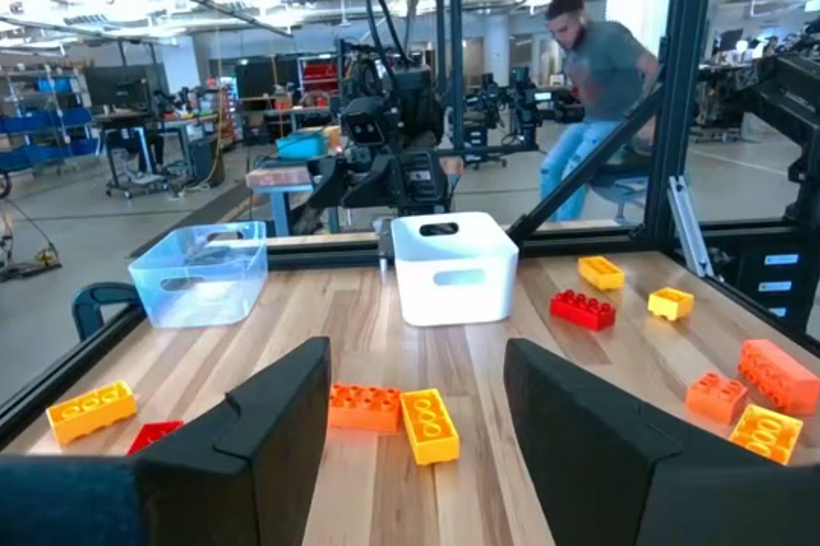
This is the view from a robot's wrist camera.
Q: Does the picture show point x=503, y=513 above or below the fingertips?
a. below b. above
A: a. below
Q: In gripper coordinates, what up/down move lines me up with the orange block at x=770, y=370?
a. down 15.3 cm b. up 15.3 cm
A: a. down 15.3 cm
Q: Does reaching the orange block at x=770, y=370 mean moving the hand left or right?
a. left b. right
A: b. right
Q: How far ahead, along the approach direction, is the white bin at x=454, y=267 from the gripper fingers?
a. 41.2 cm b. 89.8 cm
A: a. 41.2 cm
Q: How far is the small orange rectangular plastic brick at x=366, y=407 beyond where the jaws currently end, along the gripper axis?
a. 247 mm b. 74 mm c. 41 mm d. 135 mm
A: a. 247 mm
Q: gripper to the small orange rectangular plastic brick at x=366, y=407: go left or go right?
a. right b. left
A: b. left
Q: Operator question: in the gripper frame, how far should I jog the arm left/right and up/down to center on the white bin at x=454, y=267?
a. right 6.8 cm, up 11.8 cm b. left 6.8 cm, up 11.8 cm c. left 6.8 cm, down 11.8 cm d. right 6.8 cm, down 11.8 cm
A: d. right 6.8 cm, down 11.8 cm
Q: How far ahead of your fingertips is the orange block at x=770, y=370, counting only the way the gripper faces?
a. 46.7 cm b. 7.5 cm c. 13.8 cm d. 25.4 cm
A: d. 25.4 cm
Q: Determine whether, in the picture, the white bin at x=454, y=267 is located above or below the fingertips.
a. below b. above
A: b. above
